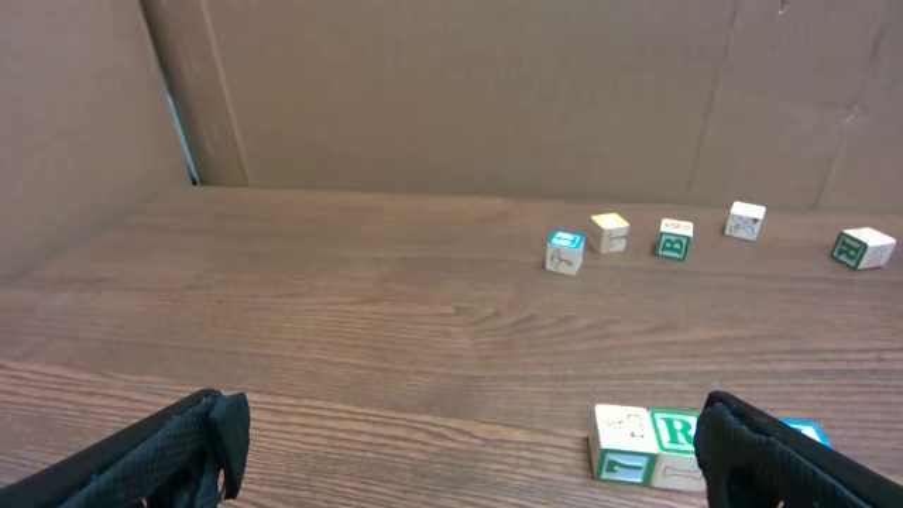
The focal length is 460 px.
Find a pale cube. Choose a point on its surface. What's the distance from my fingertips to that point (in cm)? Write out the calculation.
Where the fingertips would meet: pixel (448, 418), depth ≈ 9.5 cm
Pale cube: pixel (748, 213), depth ≈ 47.9 cm
Forward = object depth - fingertip depth = 47.9 - 9.5 = 38.4 cm
Right of the fingertips ≈ 31.2 cm
Down from the fingertips ≈ -7.8 cm
Total distance = √(forward² + right² + down²) = √(38.4² + 31.2² + (-7.8)²) = 50.1 cm
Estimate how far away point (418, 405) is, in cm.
31.2
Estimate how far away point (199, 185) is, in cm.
73.3
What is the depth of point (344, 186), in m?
0.676
